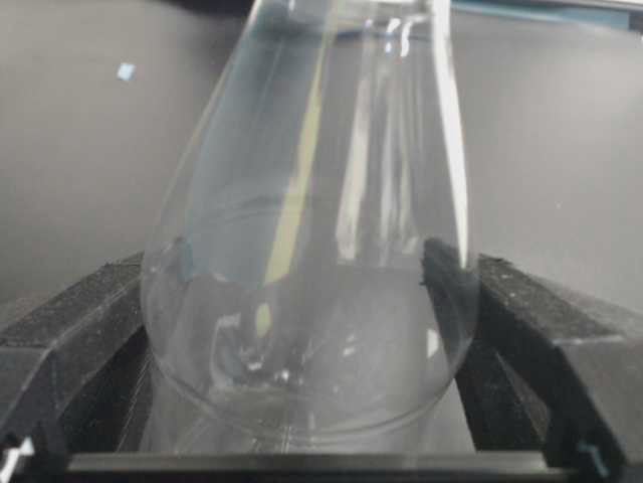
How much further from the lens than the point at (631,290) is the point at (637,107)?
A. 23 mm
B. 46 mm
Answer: B
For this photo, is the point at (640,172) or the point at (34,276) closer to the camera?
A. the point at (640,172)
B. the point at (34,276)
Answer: B
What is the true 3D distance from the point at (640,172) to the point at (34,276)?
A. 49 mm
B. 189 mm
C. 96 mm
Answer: B
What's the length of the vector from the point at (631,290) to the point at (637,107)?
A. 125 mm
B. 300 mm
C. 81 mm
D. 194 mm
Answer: C
